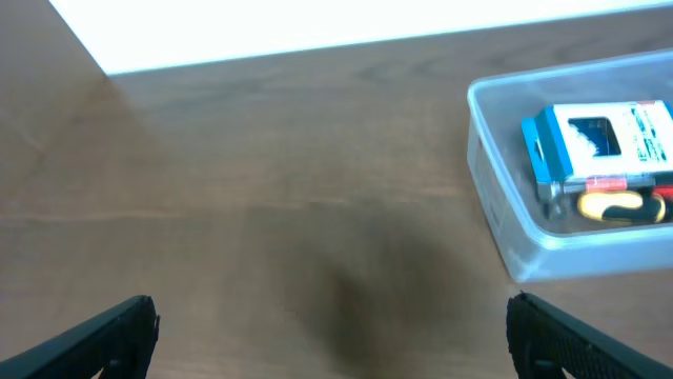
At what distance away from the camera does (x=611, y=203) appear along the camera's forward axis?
0.312m

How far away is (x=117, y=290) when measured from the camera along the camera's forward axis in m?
0.372

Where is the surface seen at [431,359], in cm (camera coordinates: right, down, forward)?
(7.8, 14.2, 28.6)

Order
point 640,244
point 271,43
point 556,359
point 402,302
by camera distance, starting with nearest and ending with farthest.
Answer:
point 556,359 < point 640,244 < point 402,302 < point 271,43

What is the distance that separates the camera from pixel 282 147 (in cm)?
46.8

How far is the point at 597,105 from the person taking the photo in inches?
13.75

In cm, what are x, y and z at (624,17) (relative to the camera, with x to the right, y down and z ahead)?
(44.6, -27.0, 52.9)

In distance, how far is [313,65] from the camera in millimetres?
579

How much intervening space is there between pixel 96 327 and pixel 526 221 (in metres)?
0.252

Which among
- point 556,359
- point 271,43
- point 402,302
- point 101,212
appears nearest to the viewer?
point 556,359

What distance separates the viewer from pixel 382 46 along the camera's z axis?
58.1cm

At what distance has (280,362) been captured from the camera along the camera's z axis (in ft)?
0.990

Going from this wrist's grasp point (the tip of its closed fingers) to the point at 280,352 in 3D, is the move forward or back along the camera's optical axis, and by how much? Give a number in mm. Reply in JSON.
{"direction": "forward", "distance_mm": 212}

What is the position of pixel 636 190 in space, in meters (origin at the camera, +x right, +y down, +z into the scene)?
(0.286, 0.000, 0.325)

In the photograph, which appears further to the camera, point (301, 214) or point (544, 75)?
point (301, 214)

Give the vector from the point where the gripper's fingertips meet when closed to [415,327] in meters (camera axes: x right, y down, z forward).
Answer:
(0.069, 0.089, 0.207)

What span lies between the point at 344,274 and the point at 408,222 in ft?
0.291

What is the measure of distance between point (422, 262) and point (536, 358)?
258mm

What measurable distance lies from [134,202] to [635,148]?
1.879 feet

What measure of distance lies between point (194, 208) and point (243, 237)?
0.087 metres

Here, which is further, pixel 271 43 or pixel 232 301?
pixel 271 43

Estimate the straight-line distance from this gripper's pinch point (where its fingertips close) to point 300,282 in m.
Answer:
0.260

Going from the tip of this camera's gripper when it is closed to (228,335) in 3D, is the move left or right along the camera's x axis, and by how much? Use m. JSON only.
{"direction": "left", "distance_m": 0.104}

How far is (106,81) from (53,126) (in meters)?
0.145

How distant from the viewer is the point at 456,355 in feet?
0.933

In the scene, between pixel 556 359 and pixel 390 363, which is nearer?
pixel 556 359

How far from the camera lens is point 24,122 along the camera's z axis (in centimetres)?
51.7
